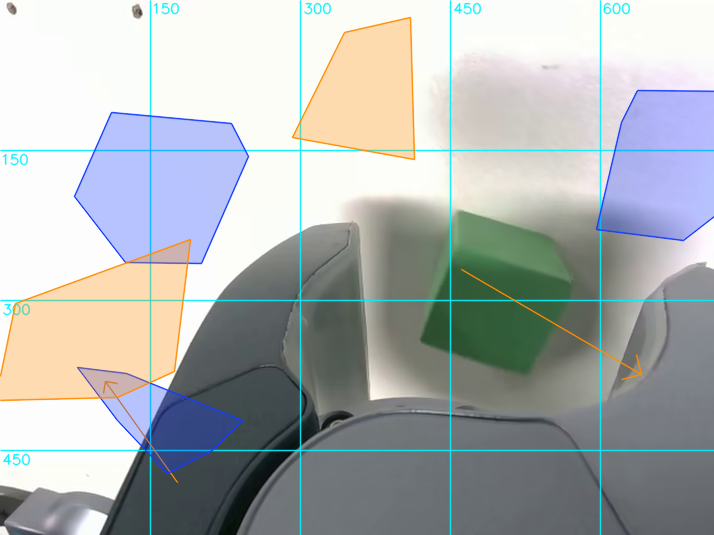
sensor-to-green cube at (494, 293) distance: 14.4 centimeters
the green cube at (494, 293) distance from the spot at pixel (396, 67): 8.8 centimeters
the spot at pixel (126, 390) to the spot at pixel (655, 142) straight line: 29.6 centimeters
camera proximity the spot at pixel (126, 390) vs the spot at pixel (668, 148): the spot at pixel (668, 148)
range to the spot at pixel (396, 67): 15.6 centimeters
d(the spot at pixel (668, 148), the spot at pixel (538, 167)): 4.2 centimeters
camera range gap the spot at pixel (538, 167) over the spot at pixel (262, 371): 8.5 centimeters
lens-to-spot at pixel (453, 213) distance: 17.5 centimeters
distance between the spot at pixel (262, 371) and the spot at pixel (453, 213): 12.1 centimeters
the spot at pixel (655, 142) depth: 14.9 centimeters
